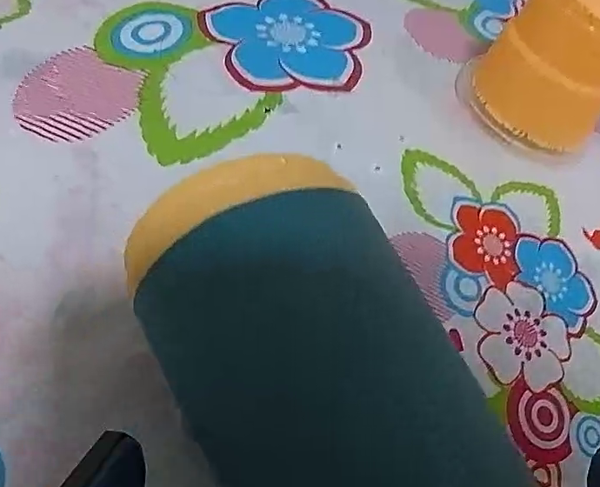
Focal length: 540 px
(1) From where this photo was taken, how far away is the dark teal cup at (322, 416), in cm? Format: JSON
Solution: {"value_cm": 9.3}
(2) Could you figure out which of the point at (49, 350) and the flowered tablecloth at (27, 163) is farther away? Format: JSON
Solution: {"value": "flowered tablecloth at (27, 163)"}
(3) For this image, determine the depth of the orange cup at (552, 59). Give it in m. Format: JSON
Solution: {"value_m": 0.200}
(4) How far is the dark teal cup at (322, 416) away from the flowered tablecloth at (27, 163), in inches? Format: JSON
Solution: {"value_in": 5.9}
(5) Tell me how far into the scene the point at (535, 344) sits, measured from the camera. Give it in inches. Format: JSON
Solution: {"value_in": 7.0}
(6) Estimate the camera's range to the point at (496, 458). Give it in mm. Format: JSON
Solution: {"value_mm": 93}
